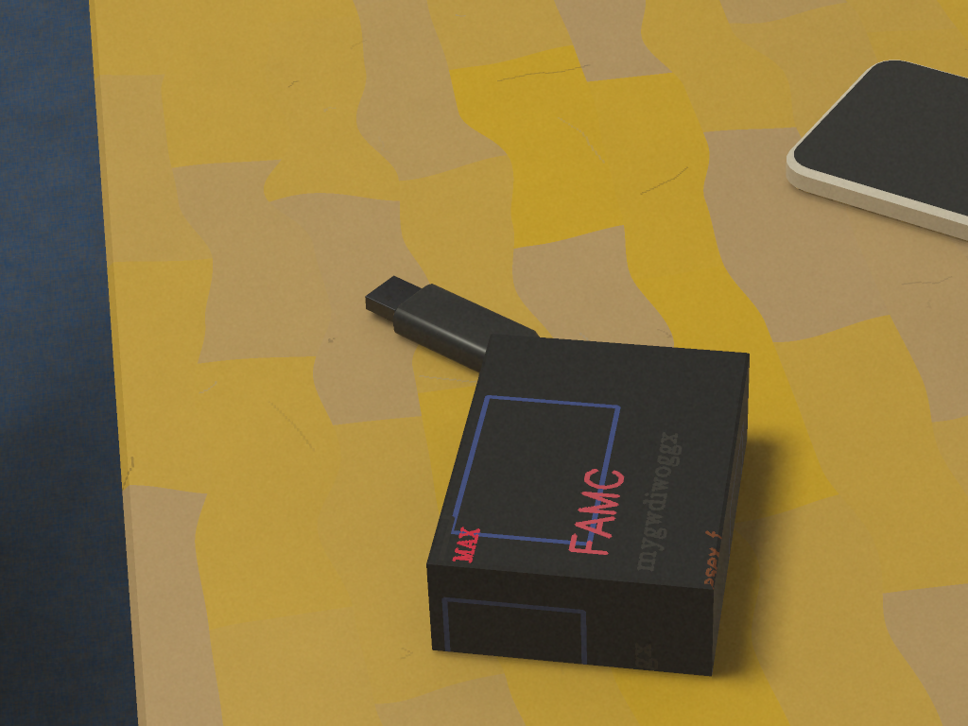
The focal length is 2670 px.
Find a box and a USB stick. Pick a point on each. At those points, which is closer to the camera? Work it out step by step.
Box: pixel (592, 505), depth ~ 61.0 cm
USB stick: pixel (441, 319), depth ~ 70.0 cm
Depths: 61.0 < 70.0
Closer: box
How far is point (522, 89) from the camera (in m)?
0.81
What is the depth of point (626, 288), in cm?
72.3
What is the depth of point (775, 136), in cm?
77.9
